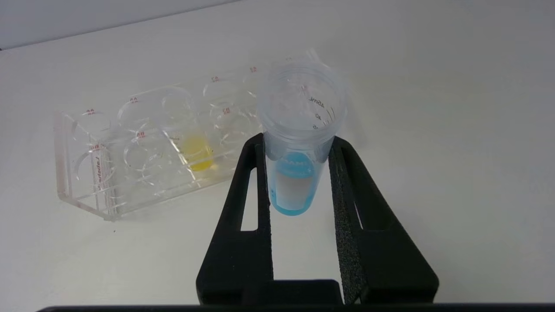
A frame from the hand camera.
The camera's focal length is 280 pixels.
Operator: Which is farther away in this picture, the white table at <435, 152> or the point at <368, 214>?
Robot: The white table at <435, 152>
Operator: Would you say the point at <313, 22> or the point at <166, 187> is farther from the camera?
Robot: The point at <313, 22>
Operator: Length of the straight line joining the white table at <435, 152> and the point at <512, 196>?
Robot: Approximately 0.09 m
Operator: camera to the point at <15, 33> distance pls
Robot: Approximately 0.34 m
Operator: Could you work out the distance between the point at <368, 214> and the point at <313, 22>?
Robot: Approximately 0.38 m
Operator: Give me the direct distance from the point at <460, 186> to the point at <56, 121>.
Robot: Approximately 0.46 m
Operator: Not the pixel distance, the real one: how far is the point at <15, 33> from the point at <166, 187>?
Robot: Approximately 0.28 m
